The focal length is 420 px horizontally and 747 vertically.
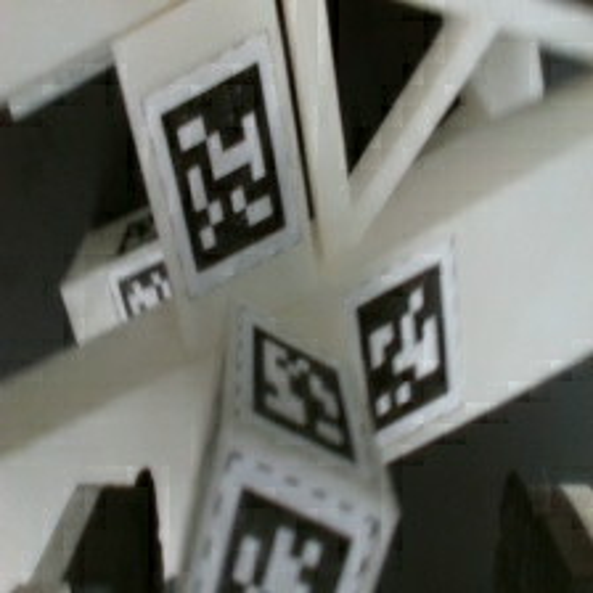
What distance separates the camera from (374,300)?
9.8 cm

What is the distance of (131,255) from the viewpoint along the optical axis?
6.53 inches

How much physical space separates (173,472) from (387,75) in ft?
0.431

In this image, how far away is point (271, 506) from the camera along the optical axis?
70 millimetres

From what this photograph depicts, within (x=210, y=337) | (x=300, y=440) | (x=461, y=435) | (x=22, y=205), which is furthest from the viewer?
(x=461, y=435)

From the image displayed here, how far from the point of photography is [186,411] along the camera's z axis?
9.7cm

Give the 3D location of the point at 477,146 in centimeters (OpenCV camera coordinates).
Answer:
(4.5, -2.1, 10.6)

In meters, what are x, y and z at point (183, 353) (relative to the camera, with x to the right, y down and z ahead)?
(-0.027, 0.008, 0.097)

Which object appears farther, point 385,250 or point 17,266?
point 17,266

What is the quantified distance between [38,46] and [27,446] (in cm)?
5.0

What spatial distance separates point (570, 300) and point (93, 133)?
177 millimetres

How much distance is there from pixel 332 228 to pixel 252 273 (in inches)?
0.74

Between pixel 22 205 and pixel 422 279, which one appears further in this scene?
pixel 22 205

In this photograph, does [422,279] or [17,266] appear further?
[17,266]

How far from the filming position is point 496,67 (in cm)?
15.9

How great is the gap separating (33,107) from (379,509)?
0.554 ft

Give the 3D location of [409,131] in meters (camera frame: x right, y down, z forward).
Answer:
(0.024, -0.020, 0.093)

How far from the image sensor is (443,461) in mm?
218

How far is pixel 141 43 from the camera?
80mm

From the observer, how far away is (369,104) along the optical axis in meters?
0.183

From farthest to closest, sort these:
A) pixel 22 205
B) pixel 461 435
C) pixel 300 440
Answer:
1. pixel 461 435
2. pixel 22 205
3. pixel 300 440

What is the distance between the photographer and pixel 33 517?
3.90 inches
